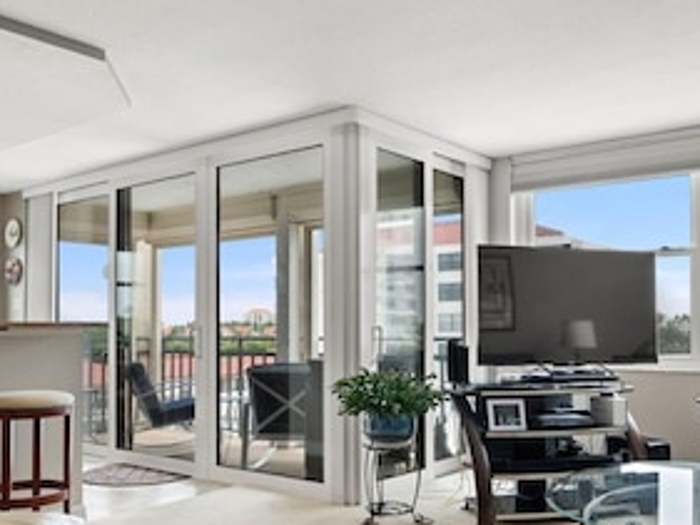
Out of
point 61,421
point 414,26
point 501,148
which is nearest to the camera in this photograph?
point 414,26

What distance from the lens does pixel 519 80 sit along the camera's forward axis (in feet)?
13.1

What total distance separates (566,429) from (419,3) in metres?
2.32

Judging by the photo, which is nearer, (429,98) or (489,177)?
(429,98)

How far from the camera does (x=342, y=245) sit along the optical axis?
4.47 m

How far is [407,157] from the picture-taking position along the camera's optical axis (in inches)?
195

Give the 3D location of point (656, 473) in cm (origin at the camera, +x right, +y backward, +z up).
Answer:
(118, -275, -82)

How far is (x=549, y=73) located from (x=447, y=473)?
109 inches

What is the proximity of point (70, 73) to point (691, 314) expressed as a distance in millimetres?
3993

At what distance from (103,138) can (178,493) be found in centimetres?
248

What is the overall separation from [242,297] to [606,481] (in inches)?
118

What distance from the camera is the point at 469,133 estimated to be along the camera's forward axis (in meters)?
5.00

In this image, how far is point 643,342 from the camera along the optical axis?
445 cm

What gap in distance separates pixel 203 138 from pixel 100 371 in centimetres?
217

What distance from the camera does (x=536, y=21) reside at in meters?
3.26

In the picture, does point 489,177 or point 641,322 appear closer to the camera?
point 641,322

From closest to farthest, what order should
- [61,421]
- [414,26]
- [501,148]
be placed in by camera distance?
[414,26] → [61,421] → [501,148]

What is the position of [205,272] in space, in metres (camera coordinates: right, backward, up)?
(-1.02, -5.21, -0.09)

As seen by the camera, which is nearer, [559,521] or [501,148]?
[559,521]

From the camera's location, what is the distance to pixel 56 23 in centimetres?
325

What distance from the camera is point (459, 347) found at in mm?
4265

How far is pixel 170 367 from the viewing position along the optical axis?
5.50m

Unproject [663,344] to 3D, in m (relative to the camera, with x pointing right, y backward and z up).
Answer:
(2.13, -4.94, -0.58)
